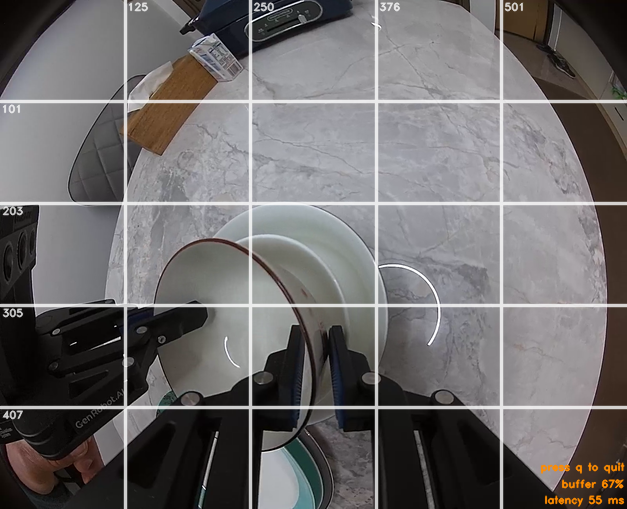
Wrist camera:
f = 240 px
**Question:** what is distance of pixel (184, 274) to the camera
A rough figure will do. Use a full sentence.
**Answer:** Seen from the camera, pixel (184, 274) lies at a depth of 134 mm.

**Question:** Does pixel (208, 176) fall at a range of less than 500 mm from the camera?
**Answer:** Yes

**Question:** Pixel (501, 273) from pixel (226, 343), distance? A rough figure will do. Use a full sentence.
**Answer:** Pixel (226, 343) lies at a distance from pixel (501, 273) of about 209 mm.

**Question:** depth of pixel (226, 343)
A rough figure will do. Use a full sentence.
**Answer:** The camera sees pixel (226, 343) at a depth of 151 mm.

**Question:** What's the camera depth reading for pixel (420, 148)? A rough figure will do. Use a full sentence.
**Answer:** Pixel (420, 148) lies at roughly 183 mm from the camera.

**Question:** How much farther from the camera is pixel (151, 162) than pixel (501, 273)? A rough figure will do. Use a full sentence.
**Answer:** Pixel (151, 162) sits deeper in the scene than pixel (501, 273), by 198 mm.

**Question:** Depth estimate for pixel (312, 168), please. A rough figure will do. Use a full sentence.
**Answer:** Relative to the camera, pixel (312, 168) sits at a depth of 215 mm.

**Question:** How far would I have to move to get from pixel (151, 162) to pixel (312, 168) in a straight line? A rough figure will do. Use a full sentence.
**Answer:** Between pixel (151, 162) and pixel (312, 168), the distance is 352 mm.

